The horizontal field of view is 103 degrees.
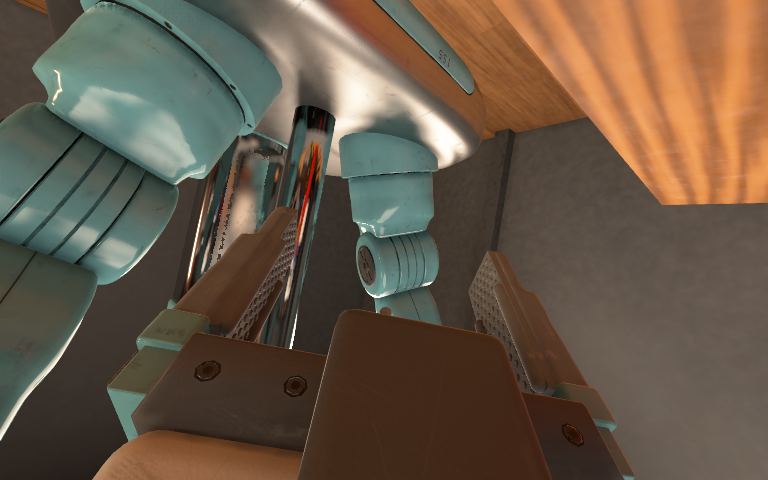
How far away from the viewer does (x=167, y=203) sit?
10.22 inches

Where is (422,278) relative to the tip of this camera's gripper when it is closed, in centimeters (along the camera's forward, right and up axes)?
(33.2, 5.9, -5.5)

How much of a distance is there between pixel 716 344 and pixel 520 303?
2013 millimetres

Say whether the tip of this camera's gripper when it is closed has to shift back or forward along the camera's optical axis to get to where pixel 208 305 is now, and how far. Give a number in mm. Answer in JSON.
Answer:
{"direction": "back", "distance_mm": 71}

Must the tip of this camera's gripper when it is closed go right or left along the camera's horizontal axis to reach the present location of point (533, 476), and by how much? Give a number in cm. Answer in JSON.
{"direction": "right", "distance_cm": 1.6}

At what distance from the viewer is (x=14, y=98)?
6.244 ft

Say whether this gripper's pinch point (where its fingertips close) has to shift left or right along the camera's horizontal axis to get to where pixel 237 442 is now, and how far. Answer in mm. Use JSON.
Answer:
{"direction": "left", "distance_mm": 28}

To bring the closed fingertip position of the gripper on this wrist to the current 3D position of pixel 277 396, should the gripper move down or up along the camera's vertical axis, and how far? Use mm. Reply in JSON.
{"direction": "down", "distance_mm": 24}

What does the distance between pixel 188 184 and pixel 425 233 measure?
262.7 cm

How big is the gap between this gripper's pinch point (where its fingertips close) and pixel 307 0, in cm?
20.7

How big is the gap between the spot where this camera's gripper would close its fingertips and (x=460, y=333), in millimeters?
104

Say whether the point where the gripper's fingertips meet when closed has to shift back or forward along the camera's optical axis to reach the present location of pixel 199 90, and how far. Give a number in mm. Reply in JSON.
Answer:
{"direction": "forward", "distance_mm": 90}

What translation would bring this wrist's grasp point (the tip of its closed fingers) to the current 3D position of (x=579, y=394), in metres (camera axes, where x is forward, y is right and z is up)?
(-0.071, 0.053, -0.037)

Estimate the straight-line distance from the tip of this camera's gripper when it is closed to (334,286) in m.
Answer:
3.318

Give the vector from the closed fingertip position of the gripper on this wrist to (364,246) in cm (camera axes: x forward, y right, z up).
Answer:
(32.7, -3.3, -0.4)

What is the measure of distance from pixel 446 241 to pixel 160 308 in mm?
2406

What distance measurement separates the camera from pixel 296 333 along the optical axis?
3.150 meters

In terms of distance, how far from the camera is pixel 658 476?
4.855 ft

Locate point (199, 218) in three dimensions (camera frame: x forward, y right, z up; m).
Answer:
(0.481, -0.289, 0.034)

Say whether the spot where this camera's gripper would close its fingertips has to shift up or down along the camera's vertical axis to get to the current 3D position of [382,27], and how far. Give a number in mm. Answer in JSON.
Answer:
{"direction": "up", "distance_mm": 194}
